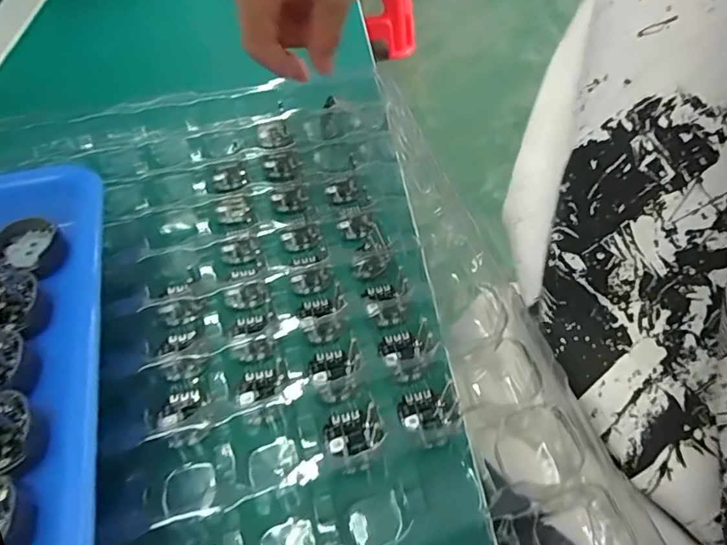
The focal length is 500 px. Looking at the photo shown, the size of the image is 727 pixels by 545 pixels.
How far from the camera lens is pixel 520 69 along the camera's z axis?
5.628ft

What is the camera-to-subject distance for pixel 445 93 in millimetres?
1564

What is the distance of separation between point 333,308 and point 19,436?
12.9cm

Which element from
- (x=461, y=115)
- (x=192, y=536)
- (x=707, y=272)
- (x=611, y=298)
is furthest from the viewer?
(x=461, y=115)

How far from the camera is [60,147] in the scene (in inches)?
12.97

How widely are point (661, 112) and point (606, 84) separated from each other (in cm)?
2.5

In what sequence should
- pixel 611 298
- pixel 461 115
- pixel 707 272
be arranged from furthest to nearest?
pixel 461 115
pixel 611 298
pixel 707 272

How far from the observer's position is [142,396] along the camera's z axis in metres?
0.21

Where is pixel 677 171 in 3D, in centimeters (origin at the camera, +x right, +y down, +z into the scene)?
(13.4, -4.3, 20.4)

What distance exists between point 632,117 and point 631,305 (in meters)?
0.09

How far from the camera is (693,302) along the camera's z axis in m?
0.22

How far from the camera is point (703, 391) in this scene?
228 mm

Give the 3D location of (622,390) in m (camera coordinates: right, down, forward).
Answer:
(0.129, 0.059, 0.239)

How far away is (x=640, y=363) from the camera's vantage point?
23.6cm

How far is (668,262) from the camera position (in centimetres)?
21.9

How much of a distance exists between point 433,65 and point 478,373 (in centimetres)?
164.8

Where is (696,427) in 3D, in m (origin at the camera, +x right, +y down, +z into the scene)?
(0.163, 0.076, 0.233)

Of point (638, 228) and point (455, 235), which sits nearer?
point (638, 228)

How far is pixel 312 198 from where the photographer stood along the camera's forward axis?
0.29 metres

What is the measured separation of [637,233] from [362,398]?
144 mm

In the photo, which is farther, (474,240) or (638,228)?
(474,240)

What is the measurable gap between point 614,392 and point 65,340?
249 mm
